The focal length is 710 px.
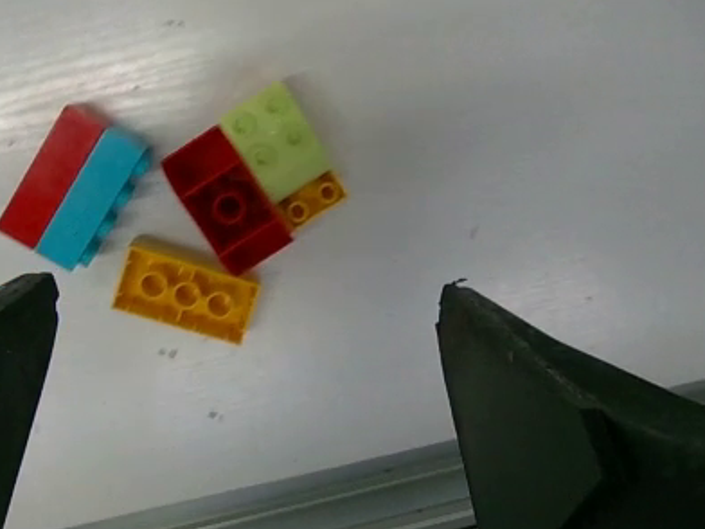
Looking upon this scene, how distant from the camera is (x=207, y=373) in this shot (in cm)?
35.9

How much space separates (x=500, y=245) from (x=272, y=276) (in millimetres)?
117

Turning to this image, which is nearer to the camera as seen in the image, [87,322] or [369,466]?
[87,322]

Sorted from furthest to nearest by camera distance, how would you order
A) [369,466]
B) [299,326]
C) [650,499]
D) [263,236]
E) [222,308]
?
[369,466], [299,326], [222,308], [263,236], [650,499]

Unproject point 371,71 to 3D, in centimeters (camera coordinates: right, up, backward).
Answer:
(0.9, 9.2, -33.4)

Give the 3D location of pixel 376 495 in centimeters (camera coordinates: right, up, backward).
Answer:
(1.2, -12.8, -40.4)

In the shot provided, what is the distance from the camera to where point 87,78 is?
1.023 feet

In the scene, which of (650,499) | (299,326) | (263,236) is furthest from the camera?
(299,326)

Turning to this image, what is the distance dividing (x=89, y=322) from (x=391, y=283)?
15.2 centimetres

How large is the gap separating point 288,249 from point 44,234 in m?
0.116

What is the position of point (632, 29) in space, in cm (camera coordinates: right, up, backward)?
(13.5, 11.4, -35.2)

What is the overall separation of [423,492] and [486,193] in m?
0.172

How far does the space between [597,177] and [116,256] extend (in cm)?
24.3

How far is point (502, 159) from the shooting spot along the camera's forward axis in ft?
1.171

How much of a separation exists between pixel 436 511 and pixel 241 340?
164 millimetres

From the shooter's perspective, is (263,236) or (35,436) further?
(35,436)

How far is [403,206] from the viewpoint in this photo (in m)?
0.354

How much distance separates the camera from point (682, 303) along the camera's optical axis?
0.395 meters

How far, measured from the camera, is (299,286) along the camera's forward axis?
1.166 ft

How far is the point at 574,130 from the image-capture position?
0.360m

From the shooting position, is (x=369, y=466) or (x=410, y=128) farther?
(x=369, y=466)

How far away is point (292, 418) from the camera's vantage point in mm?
373

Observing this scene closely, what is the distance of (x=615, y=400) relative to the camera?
3.52 inches
